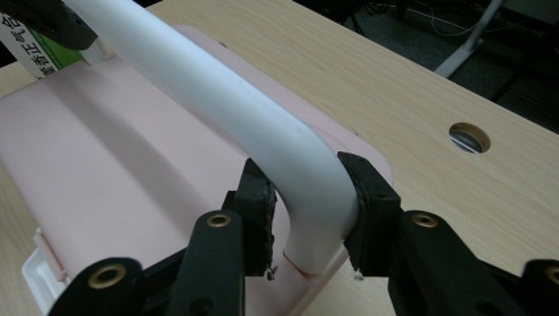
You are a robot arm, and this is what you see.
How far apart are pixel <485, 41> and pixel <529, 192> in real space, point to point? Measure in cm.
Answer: approx. 162 cm
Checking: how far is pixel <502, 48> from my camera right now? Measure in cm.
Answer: approx. 150 cm
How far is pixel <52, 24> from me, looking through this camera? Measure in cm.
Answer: approx. 15 cm
